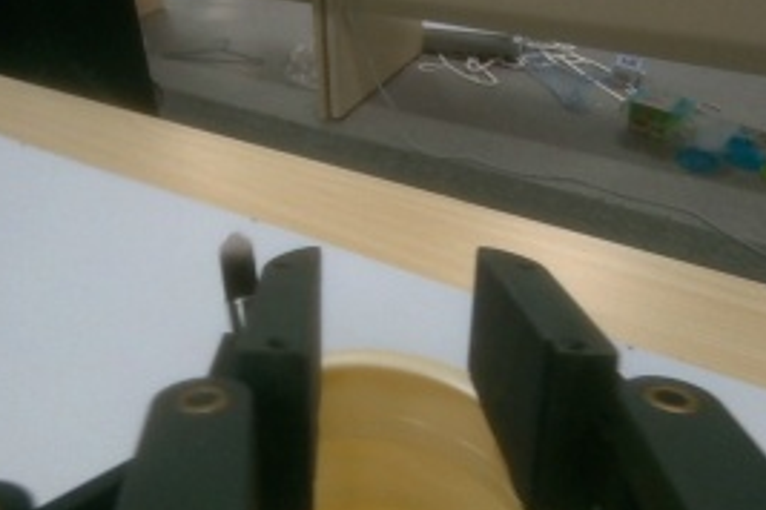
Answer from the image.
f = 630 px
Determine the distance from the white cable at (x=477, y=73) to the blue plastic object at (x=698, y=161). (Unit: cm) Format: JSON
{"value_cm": 75.2}
